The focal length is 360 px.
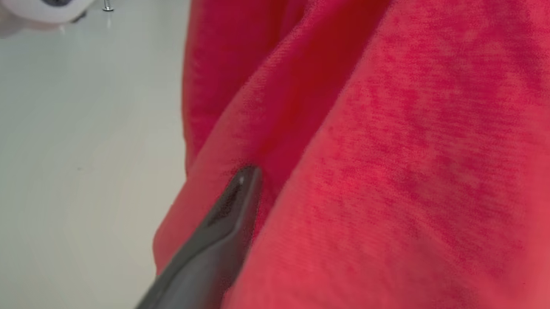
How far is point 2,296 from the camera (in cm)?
60.3

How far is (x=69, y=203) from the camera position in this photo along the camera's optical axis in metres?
0.64

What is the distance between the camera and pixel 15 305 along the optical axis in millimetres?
595

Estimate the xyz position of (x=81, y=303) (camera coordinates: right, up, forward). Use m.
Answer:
(-0.296, -0.230, 0.597)

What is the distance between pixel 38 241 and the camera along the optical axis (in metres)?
0.62

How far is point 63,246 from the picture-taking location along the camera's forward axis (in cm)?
62.1

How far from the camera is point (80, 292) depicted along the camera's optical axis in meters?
0.61

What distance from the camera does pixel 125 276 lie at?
0.63m

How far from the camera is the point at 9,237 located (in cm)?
61.0

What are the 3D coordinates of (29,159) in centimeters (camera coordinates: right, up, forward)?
(-39.7, -0.9, 64.8)

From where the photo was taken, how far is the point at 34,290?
605mm
